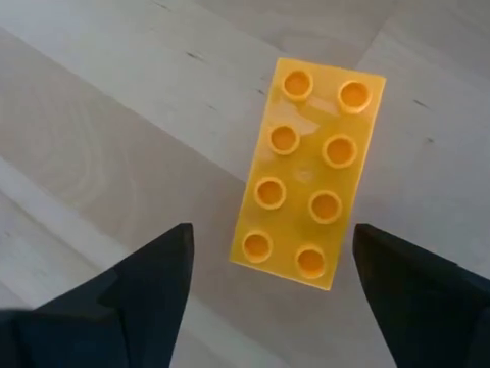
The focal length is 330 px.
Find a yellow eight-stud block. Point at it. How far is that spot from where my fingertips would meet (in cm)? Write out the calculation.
Where the fingertips would meet: pixel (271, 239), depth ≈ 10.9 cm
Yellow eight-stud block: pixel (309, 175), depth ≈ 9.4 cm
Forward = object depth − fingertip depth = 9.4 − 10.9 = -1.5 cm
Right of the fingertips ≈ 0.9 cm
Down from the fingertips ≈ -2.1 cm
Straight-line distance = √(forward² + right² + down²) = √((-1.5)² + 0.9² + (-2.1)²) = 2.7 cm
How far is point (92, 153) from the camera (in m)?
0.131
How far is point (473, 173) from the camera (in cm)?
10.6
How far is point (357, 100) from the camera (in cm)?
9.2
